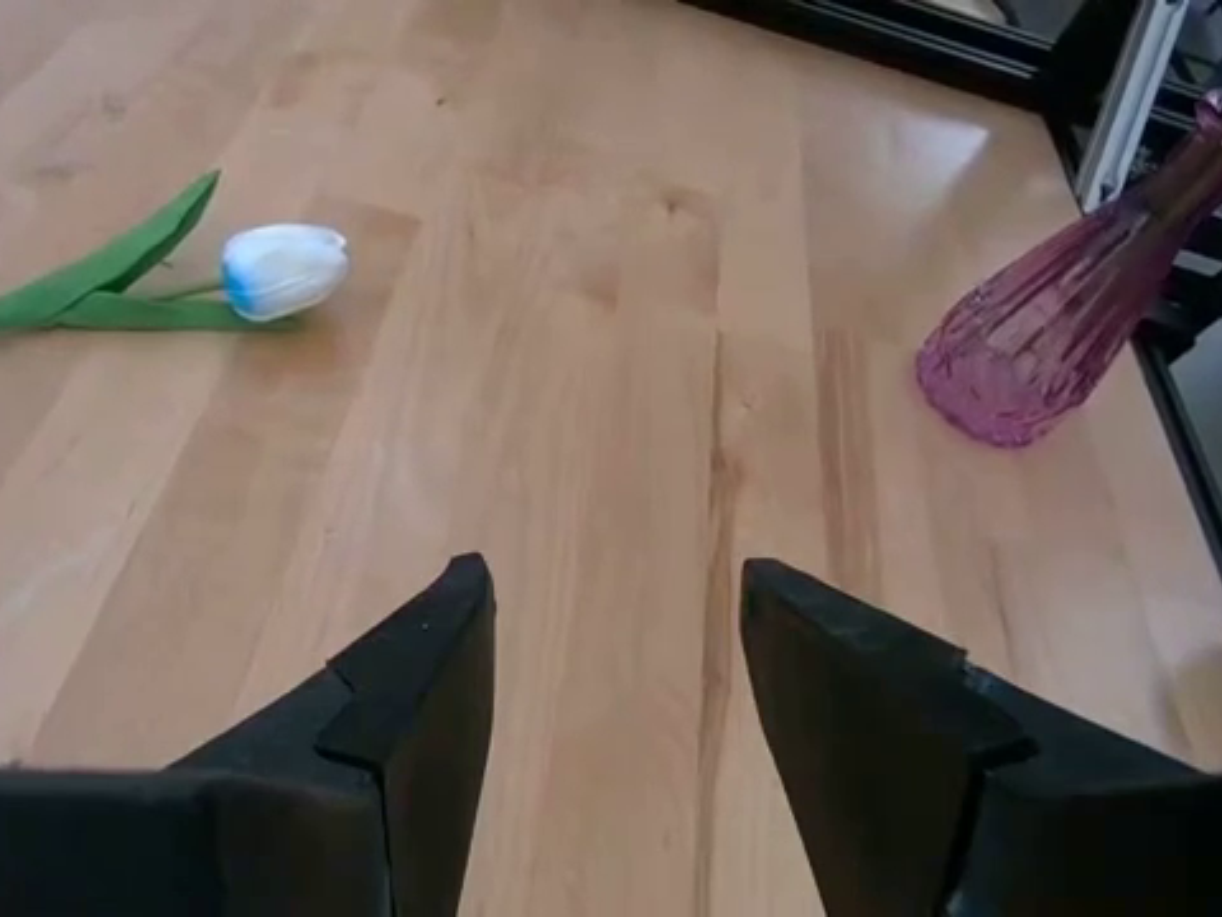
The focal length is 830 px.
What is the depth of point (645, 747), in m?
0.259
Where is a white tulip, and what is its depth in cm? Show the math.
Position in the image: (288, 255)
Opposite edges: (225, 280), (346, 260)
Size in pixels = sqrt((346 - 225)^2 + (280 - 260)^2) = 123 px
True size ≈ 4.3 cm
Depth = focal length * true size / size in pixels = 830 * 4.3 / 123 = 29.0 cm
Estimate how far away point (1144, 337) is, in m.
0.454
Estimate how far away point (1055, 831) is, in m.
0.050
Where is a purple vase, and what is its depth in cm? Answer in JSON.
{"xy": [1019, 352], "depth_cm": 34.3}
